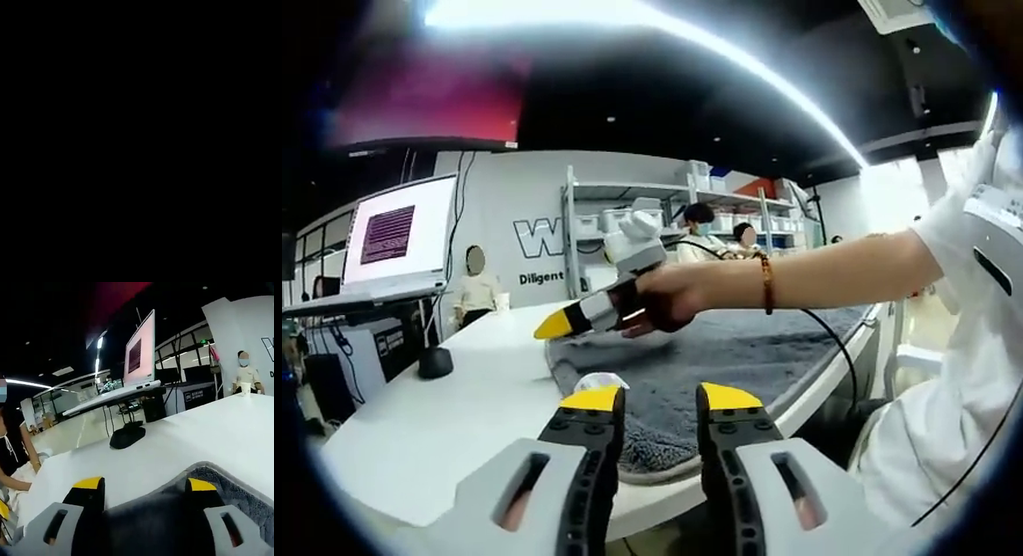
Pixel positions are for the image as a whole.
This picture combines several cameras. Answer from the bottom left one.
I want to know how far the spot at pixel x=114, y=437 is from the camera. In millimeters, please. 300 mm.
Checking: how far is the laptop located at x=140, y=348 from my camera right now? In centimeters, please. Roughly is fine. 37 cm.
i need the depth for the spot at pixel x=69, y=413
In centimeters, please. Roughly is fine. 25 cm.
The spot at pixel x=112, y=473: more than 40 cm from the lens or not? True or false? False.
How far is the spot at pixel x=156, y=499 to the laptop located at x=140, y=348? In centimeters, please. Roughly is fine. 43 cm.
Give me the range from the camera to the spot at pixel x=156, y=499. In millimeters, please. 115 mm.
